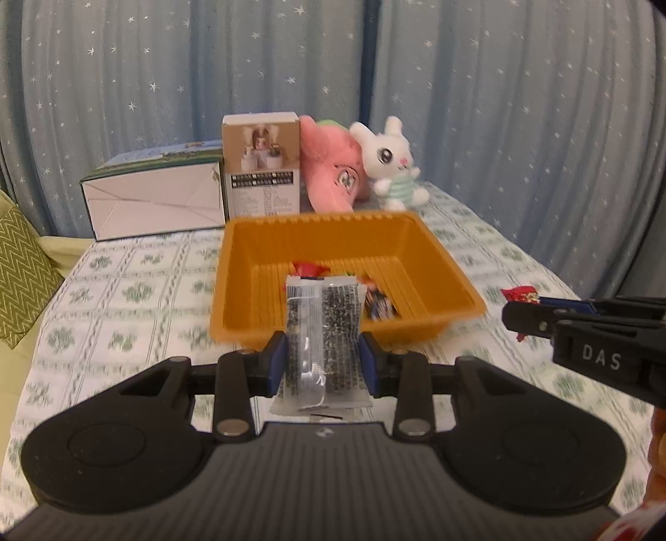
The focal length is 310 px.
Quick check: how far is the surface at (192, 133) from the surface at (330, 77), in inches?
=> 16.2 in
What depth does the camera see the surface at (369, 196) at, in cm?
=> The depth is 62.5 cm.
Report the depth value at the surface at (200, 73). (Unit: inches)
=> I'd say 27.0 in.
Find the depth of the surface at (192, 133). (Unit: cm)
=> I'd say 75.7 cm.
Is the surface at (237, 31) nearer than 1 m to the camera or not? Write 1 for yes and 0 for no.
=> 1
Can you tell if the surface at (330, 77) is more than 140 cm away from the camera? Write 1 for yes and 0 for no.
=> 0
